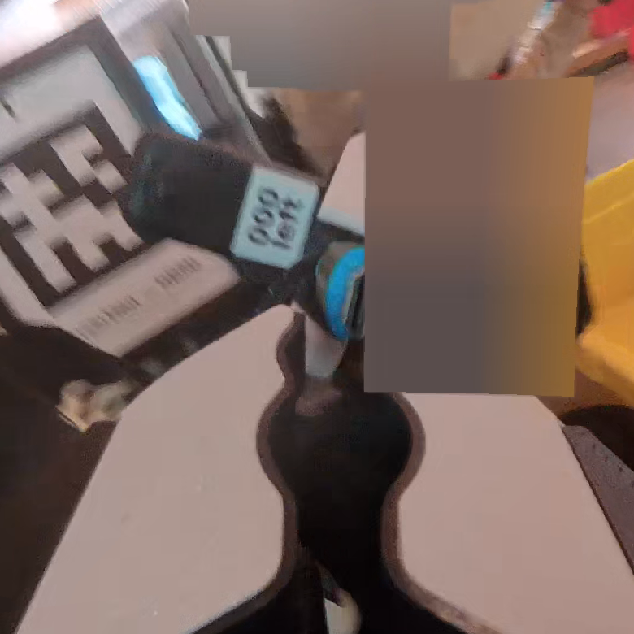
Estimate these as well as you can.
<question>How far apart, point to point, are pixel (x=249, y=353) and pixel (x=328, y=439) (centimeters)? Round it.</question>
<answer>17 centimeters.</answer>
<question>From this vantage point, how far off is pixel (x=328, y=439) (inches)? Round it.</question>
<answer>11 inches.</answer>
